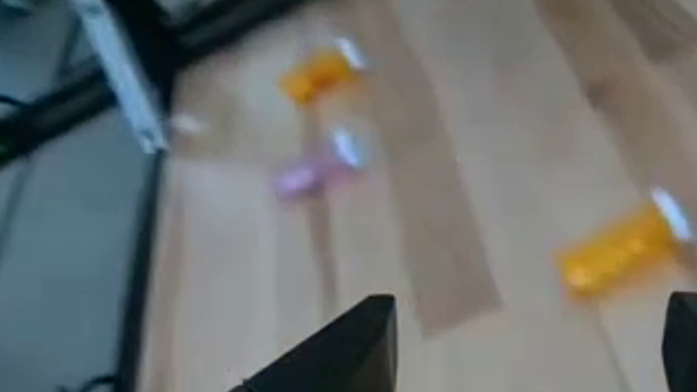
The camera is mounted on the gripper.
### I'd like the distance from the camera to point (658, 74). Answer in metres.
0.404 m

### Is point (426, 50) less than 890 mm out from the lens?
Yes

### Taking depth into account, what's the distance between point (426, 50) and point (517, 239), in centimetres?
21.1 cm

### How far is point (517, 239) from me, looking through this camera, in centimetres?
38.4 cm

